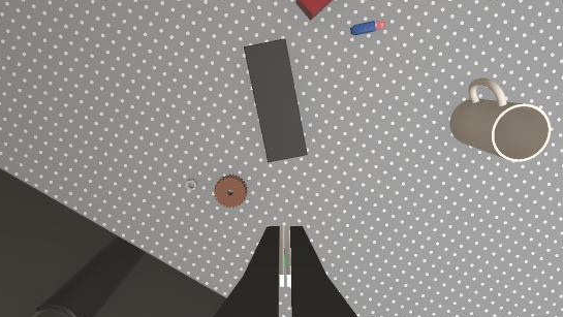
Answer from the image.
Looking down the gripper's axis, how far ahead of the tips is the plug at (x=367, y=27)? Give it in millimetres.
Something like 363 mm.
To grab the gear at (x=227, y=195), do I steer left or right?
Easy: left.
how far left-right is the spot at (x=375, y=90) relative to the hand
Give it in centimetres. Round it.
It's 14 cm to the right.
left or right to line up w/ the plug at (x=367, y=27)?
Easy: right.
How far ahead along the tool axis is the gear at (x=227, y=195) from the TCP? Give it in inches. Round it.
The gear at (x=227, y=195) is 12 in ahead.
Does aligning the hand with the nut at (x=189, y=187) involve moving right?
No.
